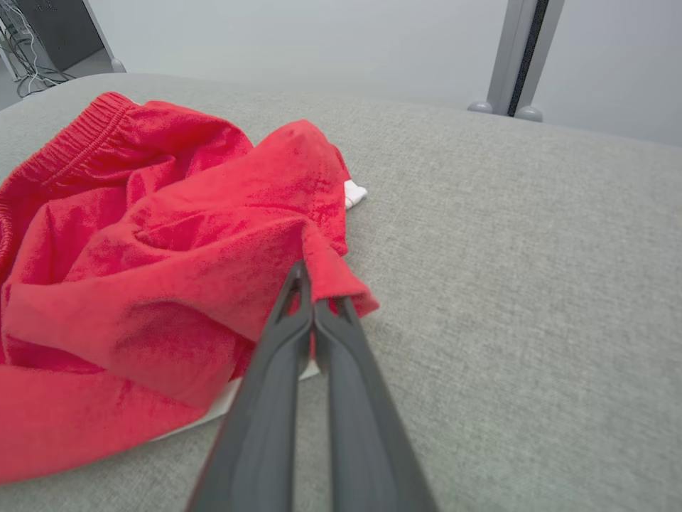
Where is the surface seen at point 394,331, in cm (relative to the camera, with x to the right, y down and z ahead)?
(2.3, 3.3, 15.4)

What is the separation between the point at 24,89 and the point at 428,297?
92.30 inches

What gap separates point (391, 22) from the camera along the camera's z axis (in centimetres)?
53.0

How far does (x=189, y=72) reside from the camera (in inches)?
31.63

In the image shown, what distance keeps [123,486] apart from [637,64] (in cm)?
64.1

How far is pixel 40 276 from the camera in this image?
13.8cm

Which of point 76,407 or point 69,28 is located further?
point 69,28

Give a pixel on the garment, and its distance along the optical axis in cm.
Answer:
[148, 271], 10.4 cm

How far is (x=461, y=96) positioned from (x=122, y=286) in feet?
1.924

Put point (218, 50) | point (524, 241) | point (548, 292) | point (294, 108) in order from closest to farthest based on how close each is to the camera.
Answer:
1. point (548, 292)
2. point (524, 241)
3. point (294, 108)
4. point (218, 50)

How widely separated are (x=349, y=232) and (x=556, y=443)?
0.418ft

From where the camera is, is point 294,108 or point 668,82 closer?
point 294,108

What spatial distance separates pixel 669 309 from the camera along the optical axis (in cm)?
15.5

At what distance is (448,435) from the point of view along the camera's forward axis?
0.127 m

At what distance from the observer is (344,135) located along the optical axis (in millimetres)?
275

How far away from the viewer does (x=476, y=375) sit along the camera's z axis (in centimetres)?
14.0

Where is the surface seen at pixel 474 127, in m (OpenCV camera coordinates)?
(0.106, -0.103, 0.282)

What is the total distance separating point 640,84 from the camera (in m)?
0.448
